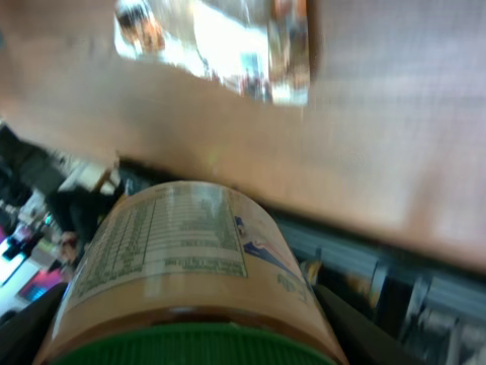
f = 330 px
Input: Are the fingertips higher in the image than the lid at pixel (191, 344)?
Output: yes
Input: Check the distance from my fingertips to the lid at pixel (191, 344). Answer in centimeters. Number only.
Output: 3.9
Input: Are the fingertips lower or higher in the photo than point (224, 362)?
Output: higher
